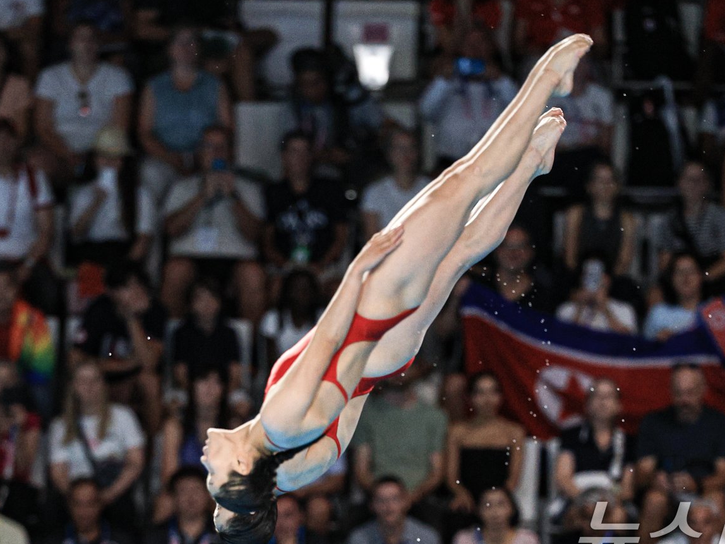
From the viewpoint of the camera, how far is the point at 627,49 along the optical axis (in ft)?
61.5

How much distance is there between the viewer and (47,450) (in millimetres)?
16233

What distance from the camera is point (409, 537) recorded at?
1511cm

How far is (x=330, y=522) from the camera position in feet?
51.3

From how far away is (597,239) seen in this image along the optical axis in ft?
54.8

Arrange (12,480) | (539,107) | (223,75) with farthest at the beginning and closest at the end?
(223,75), (12,480), (539,107)

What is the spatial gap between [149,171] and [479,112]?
2.14 m

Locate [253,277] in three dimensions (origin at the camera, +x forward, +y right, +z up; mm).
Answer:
(16835, -657, -30)

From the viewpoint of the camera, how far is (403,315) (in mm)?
10522

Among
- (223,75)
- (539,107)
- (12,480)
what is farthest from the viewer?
(223,75)

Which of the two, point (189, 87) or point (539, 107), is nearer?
point (539, 107)

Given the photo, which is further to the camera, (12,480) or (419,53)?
(419,53)

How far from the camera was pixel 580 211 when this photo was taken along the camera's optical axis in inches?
661

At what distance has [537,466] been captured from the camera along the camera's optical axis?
1596cm

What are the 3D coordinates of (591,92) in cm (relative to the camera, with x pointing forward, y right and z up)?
(1762, 144, 113)

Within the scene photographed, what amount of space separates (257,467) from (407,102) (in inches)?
362

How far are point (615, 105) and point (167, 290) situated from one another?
3.48 metres

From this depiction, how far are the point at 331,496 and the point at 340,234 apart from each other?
81.7 inches

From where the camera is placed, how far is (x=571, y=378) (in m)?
16.5

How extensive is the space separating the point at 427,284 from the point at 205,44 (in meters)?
8.13

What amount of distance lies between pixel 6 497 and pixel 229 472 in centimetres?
598

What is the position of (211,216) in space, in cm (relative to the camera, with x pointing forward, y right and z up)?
(1732, -94, 34)

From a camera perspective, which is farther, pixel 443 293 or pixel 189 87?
pixel 189 87
